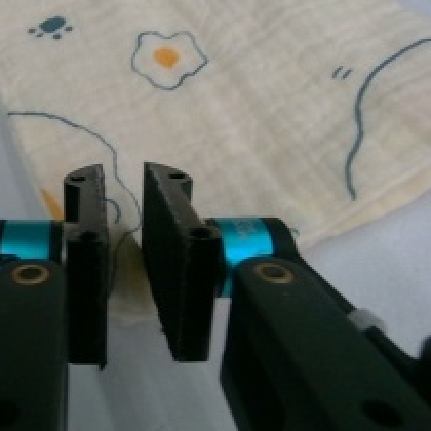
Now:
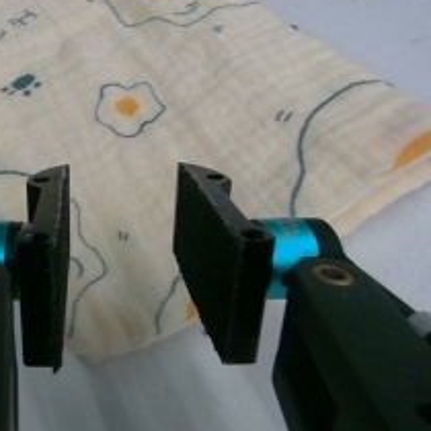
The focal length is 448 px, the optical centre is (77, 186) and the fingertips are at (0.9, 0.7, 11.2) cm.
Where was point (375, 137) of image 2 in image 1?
out of view
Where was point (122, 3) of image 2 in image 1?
out of view
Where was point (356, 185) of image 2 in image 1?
[422, 151]
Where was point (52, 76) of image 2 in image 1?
[84, 21]
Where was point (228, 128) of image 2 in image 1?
[278, 83]
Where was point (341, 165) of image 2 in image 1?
[406, 128]
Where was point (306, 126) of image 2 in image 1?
[367, 84]
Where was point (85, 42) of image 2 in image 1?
out of view
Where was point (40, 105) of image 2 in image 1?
[70, 50]
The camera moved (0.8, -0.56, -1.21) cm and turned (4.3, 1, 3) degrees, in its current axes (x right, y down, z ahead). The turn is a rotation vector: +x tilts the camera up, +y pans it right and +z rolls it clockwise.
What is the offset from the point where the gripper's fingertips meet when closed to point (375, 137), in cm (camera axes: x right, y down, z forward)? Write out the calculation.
Match in image 1: out of view, so can't triangulate
Estimated depth ≈ 15.8 cm
Right of the camera = (x - centre x) × depth / focal length = (375 - 77) × 15.8 / 448 = 10.5 cm
Down from the camera = (y - centre y) × depth / focal length = (137 - 186) × 15.8 / 448 = -1.7 cm
Offset = (right, down, depth) - fingertips = (10.5, -1.7, 15.8) - (0.9, 0.7, 11.2) = (9.6, -2.4, 4.6) cm
Between the fingers? no
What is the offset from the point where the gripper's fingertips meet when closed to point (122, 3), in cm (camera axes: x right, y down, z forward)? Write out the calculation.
Match in image 1: out of view, so can't triangulate
Estimated depth ≈ 22.8 cm
Right of the camera = (x - centre x) × depth / focal length = (122 - 77) × 22.8 / 448 = 2.3 cm
Down from the camera = (y - centre y) × depth / focal length = (3 - 186) × 22.8 / 448 = -9.3 cm
Offset = (right, down, depth) - fingertips = (2.3, -9.3, 22.8) - (0.9, 0.7, 11.2) = (1.4, -10.0, 11.6) cm
Between the fingers? no
